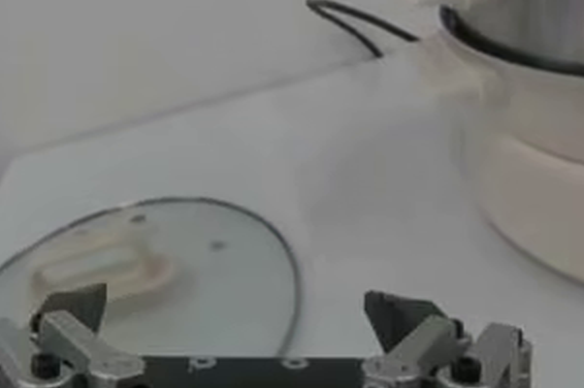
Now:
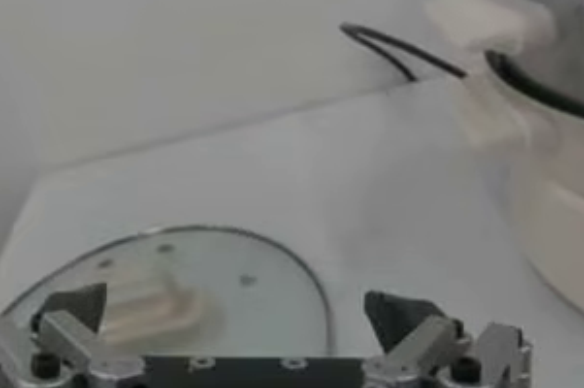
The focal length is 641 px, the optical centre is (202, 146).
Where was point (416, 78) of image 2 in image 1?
[380, 53]
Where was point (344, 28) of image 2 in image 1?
[309, 3]
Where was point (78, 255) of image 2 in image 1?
[52, 230]
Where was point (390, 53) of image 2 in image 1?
[354, 26]
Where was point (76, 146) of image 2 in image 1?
[48, 126]
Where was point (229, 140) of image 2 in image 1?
[200, 116]
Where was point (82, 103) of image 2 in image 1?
[53, 83]
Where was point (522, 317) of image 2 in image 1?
[481, 268]
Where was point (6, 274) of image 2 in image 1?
out of view
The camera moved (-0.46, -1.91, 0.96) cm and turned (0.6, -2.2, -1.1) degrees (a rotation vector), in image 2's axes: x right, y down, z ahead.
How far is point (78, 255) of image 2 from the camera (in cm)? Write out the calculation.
Match in image 1: (52, 230)
Lens distortion: small
With the camera's turn undone = (52, 230) rotated by (-0.6, 2.2, 1.1) degrees = (76, 233)
Shift in y = 233 - 255 = -22 px
Pixels from centre = 233 - 146 = 87 px
Depth = (focal length * move down - pixels from centre * move ahead) / shift = (641 * (-1.91) - 87 * 0.96) / (-22) = (-1224.31 - 83.52) / (-22) = -1307.83 / (-22) = 59.4 cm
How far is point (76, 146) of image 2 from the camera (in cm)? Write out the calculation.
Match in image 1: (48, 126)
Lens distortion: small
With the camera's turn undone = (48, 126) rotated by (-0.6, 2.2, 1.1) degrees = (74, 130)
Shift in y = 130 - 146 = -16 px
Pixels from centre = 130 - 146 = -16 px
Depth = (focal length * move down - pixels from centre * move ahead) / shift = (641 * (-1.91) - (-16) * 0.96) / (-16) = (-1224.31 - (-15.36)) / (-16) = -1208.95 / (-16) = 75.6 cm
